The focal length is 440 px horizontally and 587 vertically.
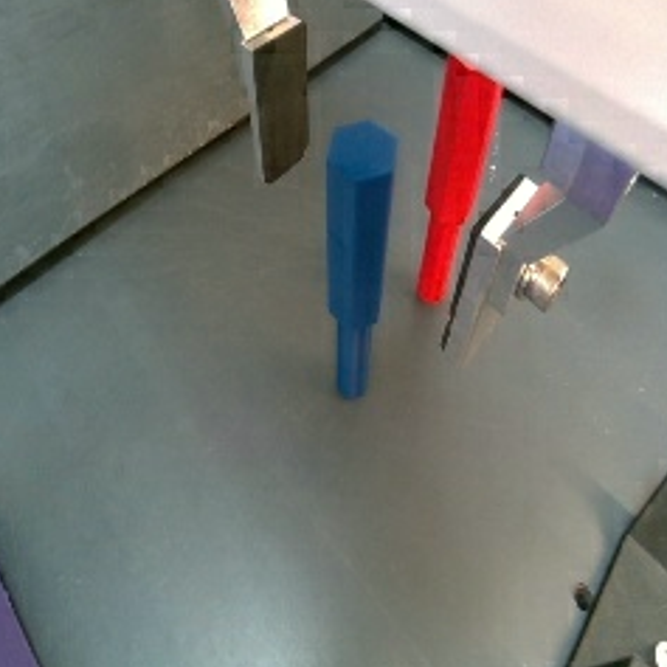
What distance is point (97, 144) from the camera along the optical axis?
9.67 inches

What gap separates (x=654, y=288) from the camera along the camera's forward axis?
23.8 cm

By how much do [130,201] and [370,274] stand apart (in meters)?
0.183

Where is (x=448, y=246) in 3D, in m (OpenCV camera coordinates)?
(0.054, -0.031, 0.206)

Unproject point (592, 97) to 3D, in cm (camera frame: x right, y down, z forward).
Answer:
(3.9, -2.6, 6.5)

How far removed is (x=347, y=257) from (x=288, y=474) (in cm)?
8.2

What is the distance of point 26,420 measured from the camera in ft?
0.658

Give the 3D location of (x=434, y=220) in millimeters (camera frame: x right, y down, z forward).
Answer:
(46, -38, 199)

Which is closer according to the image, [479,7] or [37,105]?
[479,7]

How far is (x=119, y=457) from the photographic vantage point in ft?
0.633

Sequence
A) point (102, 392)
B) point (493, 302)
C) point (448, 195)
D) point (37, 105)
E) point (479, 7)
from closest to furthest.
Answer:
point (479, 7), point (493, 302), point (448, 195), point (102, 392), point (37, 105)

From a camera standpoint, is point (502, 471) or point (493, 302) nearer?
point (493, 302)

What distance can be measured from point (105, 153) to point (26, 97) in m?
0.040

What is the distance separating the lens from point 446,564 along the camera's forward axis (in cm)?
17.4

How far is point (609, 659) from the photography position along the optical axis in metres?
0.154

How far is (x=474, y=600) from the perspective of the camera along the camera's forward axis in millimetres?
168

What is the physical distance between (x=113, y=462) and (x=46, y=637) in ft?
0.171

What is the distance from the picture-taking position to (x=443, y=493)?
0.613 ft

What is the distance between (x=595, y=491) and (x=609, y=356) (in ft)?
0.191

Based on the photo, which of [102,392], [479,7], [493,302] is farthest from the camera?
[102,392]

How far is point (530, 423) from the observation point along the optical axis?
0.201m

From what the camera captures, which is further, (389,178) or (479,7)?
(389,178)

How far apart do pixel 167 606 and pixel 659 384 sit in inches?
9.18
